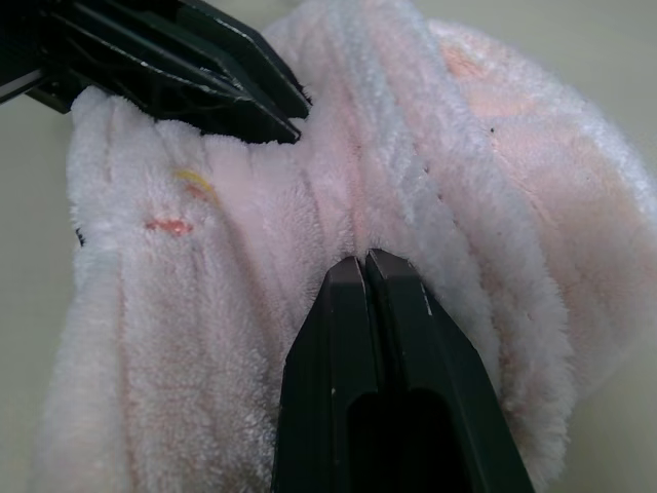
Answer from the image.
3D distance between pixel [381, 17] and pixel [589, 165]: 0.07 metres
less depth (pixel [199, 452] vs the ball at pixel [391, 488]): Not visible
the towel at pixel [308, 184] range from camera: 0.10 metres
